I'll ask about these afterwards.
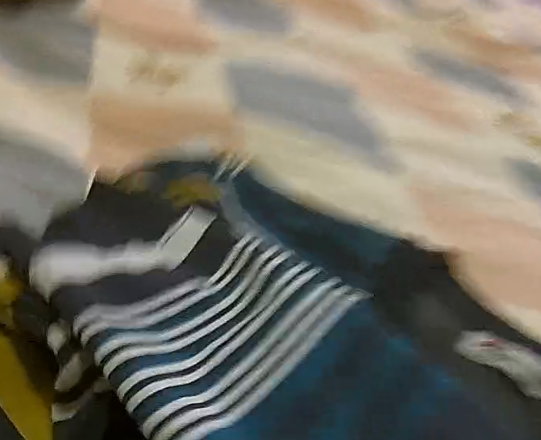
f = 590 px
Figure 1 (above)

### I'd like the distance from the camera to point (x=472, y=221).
413 millimetres

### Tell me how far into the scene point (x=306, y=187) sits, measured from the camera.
408 millimetres

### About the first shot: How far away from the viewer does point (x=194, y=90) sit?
513 millimetres

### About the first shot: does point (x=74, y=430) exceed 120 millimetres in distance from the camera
yep

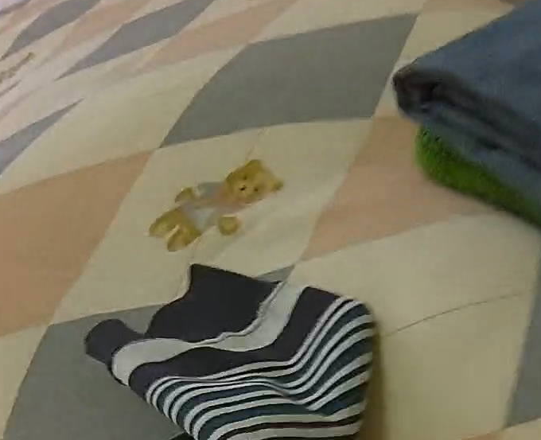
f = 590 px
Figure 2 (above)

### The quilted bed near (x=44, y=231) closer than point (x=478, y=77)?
nope

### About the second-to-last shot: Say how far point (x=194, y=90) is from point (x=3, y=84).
170 millimetres

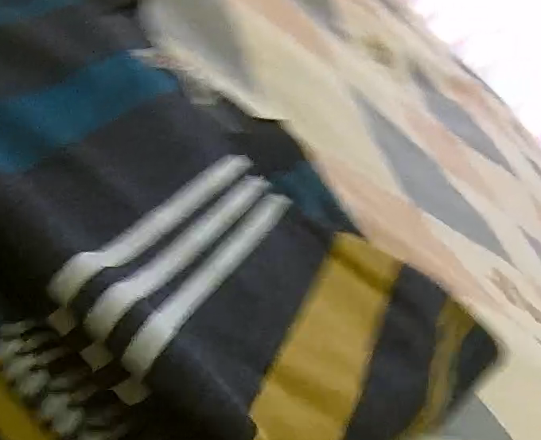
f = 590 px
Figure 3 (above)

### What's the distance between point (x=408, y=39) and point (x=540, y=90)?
896 millimetres

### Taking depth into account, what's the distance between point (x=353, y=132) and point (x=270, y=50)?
91 millimetres

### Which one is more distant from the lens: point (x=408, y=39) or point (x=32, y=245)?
point (x=408, y=39)

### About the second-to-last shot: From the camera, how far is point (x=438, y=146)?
325 millimetres

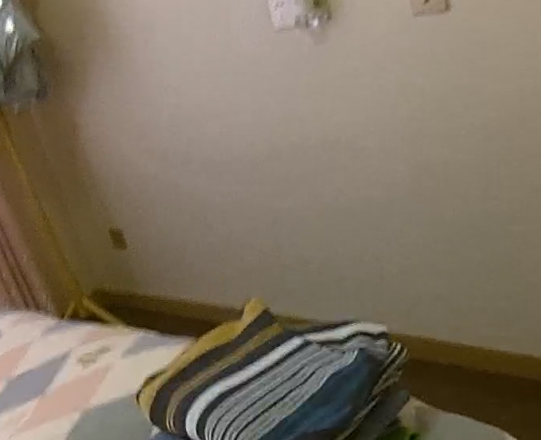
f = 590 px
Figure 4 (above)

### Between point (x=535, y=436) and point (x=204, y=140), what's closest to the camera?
point (x=535, y=436)

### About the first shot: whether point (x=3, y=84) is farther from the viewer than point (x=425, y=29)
nope

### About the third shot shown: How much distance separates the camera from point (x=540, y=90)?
1515 millimetres

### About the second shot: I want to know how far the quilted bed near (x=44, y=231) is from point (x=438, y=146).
245 millimetres

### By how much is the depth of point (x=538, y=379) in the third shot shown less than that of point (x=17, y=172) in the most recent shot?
1789 millimetres

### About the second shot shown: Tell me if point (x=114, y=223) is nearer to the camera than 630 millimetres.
yep

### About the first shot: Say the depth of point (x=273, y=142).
453 millimetres

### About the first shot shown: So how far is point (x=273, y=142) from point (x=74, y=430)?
288 millimetres

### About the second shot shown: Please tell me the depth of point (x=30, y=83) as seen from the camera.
635 millimetres

